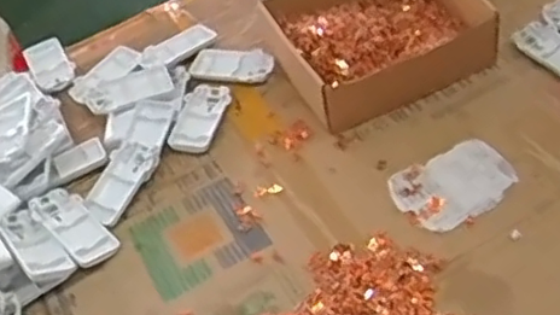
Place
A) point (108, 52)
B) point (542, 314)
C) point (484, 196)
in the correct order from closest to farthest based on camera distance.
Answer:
1. point (542, 314)
2. point (484, 196)
3. point (108, 52)

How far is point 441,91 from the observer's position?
31.65 inches

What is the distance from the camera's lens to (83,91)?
864 mm

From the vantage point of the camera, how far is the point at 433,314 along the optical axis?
2.064ft

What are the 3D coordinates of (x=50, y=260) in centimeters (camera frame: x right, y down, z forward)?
(-20.9, 9.4, 70.1)

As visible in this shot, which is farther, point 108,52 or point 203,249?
point 108,52

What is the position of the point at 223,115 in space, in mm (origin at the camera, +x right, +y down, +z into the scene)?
(-59, -45, 813)

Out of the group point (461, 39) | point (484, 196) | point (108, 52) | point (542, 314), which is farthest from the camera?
point (108, 52)

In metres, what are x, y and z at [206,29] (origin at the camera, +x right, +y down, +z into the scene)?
(-0.086, -0.151, 0.905)

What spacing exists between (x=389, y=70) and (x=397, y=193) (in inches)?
5.14

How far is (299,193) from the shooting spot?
73.4 centimetres

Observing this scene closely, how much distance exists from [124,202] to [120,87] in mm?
164

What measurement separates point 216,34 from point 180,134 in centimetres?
16.1

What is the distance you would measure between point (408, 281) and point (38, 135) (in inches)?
15.92

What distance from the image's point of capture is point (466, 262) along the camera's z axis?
0.659 metres

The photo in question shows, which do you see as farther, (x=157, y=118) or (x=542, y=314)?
(x=157, y=118)

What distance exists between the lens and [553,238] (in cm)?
65.6

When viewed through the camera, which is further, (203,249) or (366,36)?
(366,36)

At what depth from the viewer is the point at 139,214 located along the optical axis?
2.476 ft

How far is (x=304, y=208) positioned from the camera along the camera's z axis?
28.42 inches

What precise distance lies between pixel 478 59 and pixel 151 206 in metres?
0.374

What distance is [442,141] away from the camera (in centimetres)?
75.9

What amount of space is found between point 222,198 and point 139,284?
0.375 ft
